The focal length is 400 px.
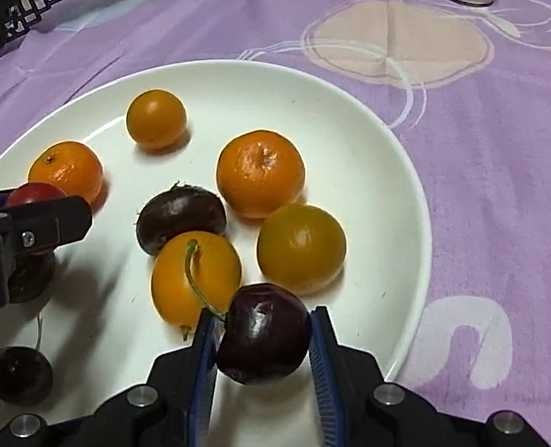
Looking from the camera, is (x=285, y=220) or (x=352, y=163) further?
(x=352, y=163)

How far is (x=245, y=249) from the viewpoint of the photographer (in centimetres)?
18.7

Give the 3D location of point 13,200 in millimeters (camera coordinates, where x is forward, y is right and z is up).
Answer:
(144, -111, 10)

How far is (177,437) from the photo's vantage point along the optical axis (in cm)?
6.7

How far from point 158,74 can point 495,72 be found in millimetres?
246

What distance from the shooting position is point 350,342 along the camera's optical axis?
5.75 inches

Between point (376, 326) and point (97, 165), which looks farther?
point (97, 165)

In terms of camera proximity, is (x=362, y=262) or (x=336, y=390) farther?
(x=362, y=262)

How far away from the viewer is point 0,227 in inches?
3.96

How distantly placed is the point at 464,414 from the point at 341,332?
6.1cm

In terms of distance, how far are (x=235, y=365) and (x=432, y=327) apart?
0.304 ft

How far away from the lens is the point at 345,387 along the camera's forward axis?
8.1 centimetres

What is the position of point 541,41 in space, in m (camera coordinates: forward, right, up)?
(0.279, 0.246, 0.166)

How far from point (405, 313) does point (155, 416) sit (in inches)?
3.56

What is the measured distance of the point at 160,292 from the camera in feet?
0.490

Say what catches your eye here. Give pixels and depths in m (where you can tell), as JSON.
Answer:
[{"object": "dark cherry", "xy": [263, 336], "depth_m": 0.106}, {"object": "tomato", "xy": [32, 193]}]

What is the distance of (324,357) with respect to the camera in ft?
0.307

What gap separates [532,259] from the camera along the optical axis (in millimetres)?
165
